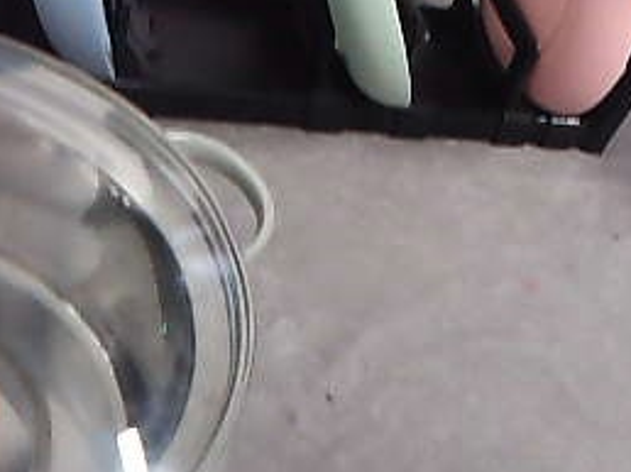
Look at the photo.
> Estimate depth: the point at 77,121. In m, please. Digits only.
0.438
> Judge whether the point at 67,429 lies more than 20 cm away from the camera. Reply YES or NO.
YES.
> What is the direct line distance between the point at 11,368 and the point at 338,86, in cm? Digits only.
28.3
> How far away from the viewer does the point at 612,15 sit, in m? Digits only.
0.628
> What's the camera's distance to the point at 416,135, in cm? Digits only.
70.5
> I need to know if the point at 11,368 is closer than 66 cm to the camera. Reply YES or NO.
YES.
